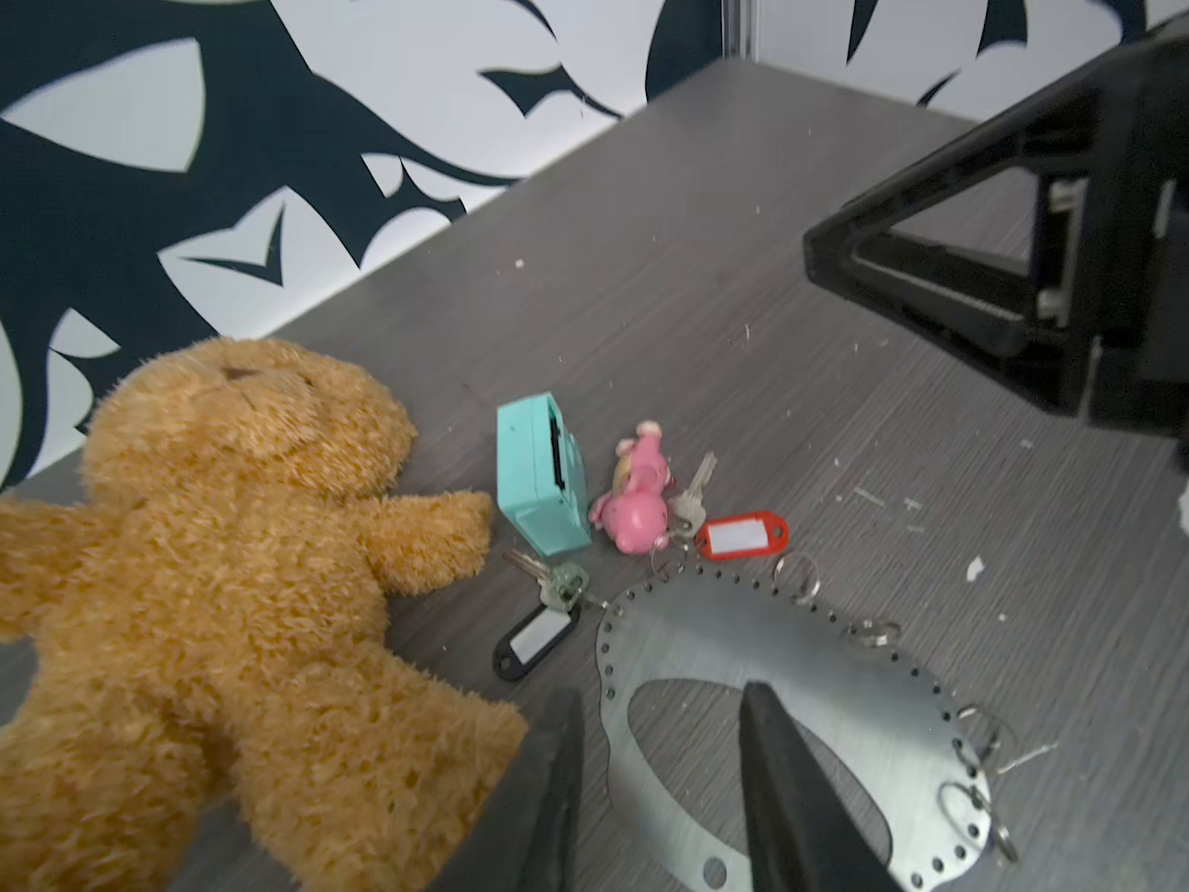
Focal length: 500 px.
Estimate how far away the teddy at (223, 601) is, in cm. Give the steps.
True size ~ 20.1 cm
Edge pixels: (223, 338), (223, 797)
Apparent size = 797 - 338 = 459 px
Distance = focal length * true size / apparent size = 500 * 20.1 / 459 = 21.9 cm
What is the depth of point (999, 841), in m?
0.189
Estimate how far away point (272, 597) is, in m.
0.206
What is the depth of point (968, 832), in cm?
19.3
